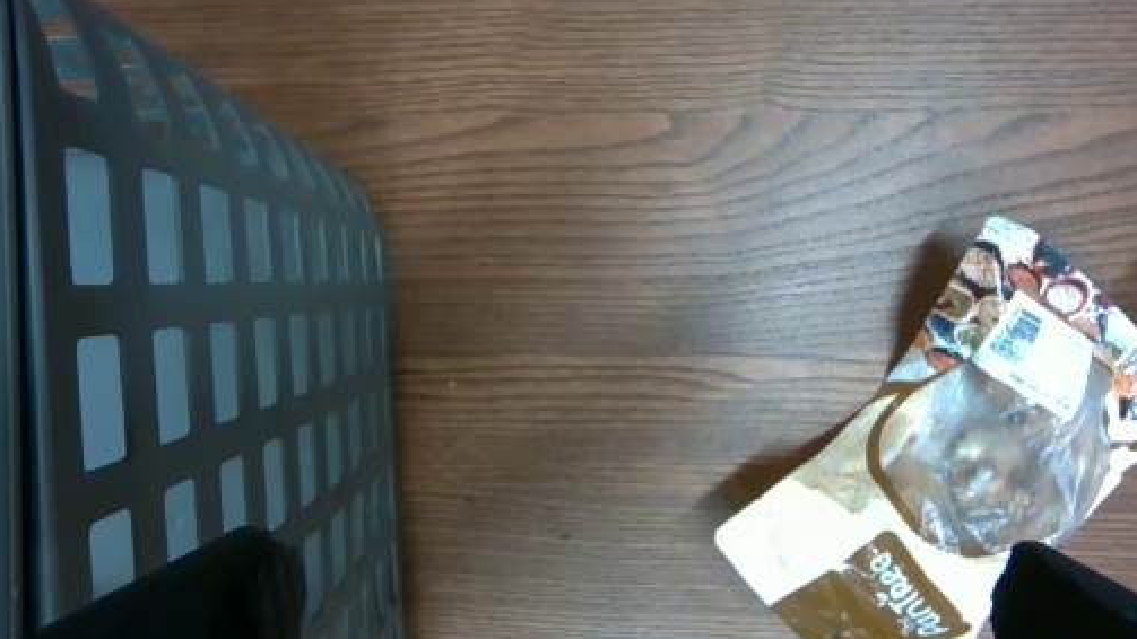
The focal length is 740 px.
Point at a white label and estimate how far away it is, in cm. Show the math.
Location: (1036, 355)
Endpoints: (994, 326), (1086, 383)
Apparent span = sqrt((1086 - 994)^2 + (383 - 326)^2) = 108 px
True span: about 4.9 cm
Distance = focal length * true span / apparent span = 740 * 4.9 / 108 = 33.6 cm
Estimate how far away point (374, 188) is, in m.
0.377
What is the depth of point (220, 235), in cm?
18.7
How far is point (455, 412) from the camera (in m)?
0.381
